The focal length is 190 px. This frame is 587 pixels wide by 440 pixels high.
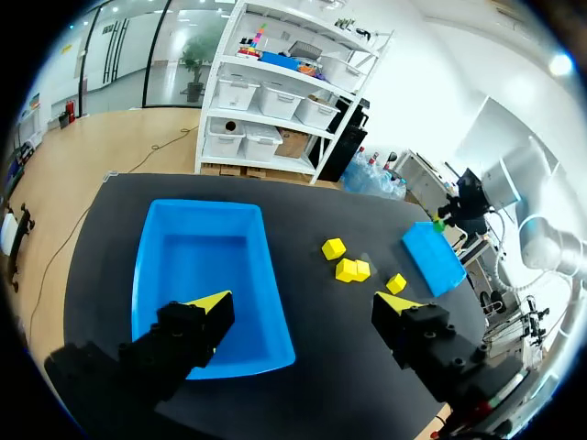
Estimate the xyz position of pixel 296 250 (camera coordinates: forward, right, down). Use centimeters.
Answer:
(36.0, -1.1, 5.0)

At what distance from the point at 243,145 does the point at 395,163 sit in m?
2.294

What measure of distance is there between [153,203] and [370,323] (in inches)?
16.14

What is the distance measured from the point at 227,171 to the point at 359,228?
1357 mm

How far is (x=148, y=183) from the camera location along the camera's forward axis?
1.002 ft

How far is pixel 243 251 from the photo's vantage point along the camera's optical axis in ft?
1.010

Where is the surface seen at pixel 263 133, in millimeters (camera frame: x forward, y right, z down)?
(1397, -310, -723)

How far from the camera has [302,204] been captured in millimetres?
458

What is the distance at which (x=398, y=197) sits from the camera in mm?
1868

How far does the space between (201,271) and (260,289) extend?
0.094m

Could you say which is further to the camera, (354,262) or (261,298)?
(354,262)

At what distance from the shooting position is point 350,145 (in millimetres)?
1744

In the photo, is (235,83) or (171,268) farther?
(235,83)

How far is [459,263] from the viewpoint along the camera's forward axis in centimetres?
47.6

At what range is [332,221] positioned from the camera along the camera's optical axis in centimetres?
46.4

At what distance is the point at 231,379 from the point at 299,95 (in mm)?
1545

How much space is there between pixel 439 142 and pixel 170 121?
13.359 feet

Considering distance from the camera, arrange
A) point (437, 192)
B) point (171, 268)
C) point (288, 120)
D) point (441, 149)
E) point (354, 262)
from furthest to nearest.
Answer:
1. point (441, 149)
2. point (437, 192)
3. point (288, 120)
4. point (354, 262)
5. point (171, 268)

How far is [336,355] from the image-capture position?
247mm

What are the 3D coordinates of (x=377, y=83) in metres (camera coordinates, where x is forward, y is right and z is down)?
(1.685, 0.870, -1.634)

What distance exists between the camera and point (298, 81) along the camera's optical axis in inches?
57.07

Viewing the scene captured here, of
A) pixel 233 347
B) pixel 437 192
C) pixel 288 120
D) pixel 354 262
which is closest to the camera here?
pixel 233 347

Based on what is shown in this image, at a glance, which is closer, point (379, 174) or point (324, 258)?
point (324, 258)
